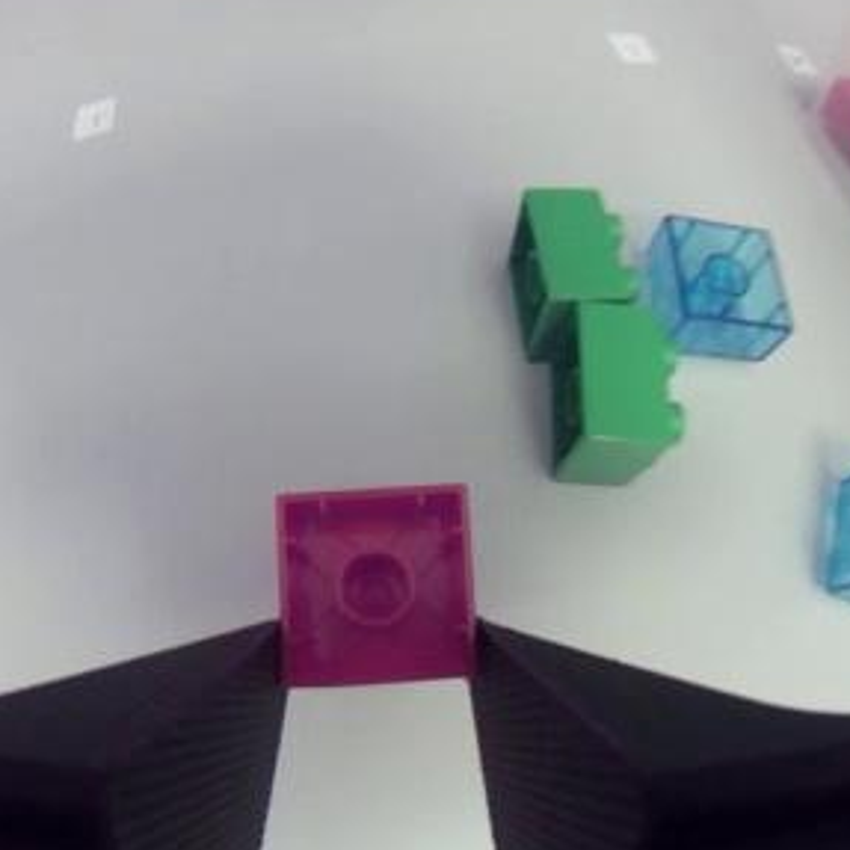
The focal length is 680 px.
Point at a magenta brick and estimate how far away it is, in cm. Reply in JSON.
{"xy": [377, 587], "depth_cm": 10.5}
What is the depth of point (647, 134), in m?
0.19
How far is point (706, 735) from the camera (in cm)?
5.0
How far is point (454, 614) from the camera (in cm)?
10.4
